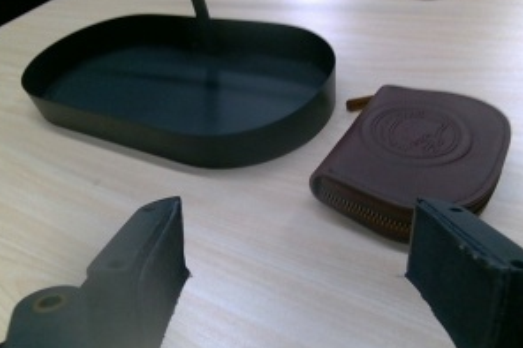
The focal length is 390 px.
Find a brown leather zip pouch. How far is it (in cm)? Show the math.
Pixel: (417, 154)
Endpoints: (351, 123), (487, 199)
Size in pixels = sqrt((487 - 351)^2 + (199 - 123)^2) = 156 px
Actual size: about 8.5 cm
Depth = focal length * actual size / size in pixels = 390 * 8.5 / 156 = 21.2 cm
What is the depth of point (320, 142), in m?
0.264
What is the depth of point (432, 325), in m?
0.169
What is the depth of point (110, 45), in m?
0.410
